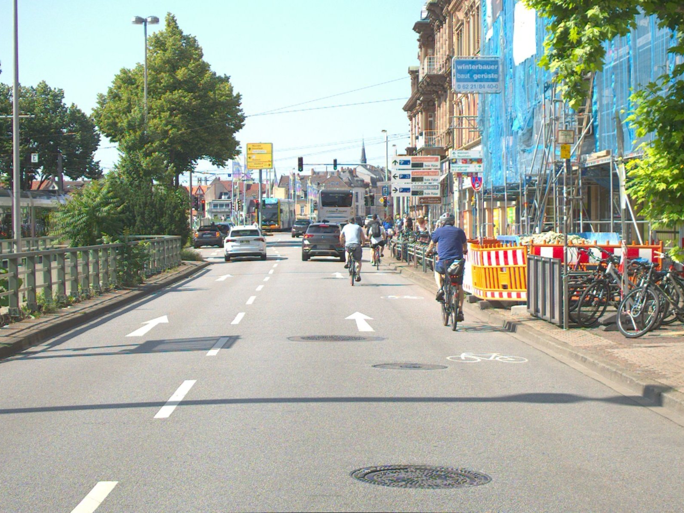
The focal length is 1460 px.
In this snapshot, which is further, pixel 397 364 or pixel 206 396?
pixel 397 364

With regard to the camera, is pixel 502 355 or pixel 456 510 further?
pixel 502 355

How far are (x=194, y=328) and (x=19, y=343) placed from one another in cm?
366

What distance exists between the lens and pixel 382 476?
29.6 feet

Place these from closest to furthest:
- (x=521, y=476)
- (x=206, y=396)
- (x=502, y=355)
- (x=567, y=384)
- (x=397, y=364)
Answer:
(x=521, y=476), (x=206, y=396), (x=567, y=384), (x=397, y=364), (x=502, y=355)

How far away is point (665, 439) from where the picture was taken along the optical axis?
35.9 ft

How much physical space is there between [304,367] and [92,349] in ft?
15.5

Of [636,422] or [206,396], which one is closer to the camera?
[636,422]

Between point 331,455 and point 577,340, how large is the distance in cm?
942

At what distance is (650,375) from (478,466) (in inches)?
212

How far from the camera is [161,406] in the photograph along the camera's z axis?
12.7m

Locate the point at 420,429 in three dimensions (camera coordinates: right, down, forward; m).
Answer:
(0.60, 1.31, 11.19)

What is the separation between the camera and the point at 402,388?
45.5 feet

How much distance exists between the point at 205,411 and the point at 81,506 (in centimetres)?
415

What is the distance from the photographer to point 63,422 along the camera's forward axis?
38.3 ft

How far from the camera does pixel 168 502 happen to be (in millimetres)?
8200

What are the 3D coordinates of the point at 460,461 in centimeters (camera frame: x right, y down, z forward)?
(78, 134, 966)

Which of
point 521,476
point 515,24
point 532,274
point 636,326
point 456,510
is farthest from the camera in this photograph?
point 515,24

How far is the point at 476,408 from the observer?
12497 millimetres

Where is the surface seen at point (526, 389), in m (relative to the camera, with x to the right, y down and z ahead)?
(1.77, 1.26, 14.01)

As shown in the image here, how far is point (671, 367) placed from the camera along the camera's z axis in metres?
15.0

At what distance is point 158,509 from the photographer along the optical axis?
7992 millimetres

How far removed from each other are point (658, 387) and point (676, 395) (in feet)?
1.93
